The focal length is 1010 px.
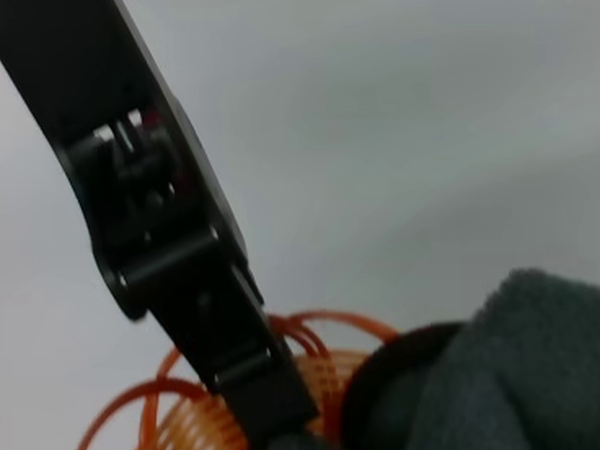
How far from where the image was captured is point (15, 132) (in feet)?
1.28

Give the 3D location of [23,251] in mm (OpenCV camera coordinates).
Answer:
(-106, 11, 384)

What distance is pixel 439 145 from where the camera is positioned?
1.286 feet

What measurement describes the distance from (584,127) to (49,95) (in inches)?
10.82

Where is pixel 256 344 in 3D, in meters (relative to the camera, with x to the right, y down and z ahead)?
(-0.008, 0.022, 0.186)

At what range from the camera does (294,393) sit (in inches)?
7.62

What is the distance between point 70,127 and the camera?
6.49 inches

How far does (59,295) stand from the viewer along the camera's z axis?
38.1 cm

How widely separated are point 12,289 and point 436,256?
160 millimetres

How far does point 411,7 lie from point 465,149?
2.40 inches

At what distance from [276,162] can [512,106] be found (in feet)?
0.30

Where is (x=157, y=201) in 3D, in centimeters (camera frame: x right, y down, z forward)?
(-2.4, -0.4, 16.7)

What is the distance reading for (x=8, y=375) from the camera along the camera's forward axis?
0.38 m

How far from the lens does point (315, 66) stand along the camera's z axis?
399 mm

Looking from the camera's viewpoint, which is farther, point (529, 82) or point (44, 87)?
point (529, 82)

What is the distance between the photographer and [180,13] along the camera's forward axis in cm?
40.3

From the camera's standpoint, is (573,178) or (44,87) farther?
(573,178)

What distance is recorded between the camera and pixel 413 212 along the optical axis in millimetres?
387

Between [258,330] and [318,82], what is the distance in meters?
0.23

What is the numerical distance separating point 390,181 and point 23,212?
0.465 feet
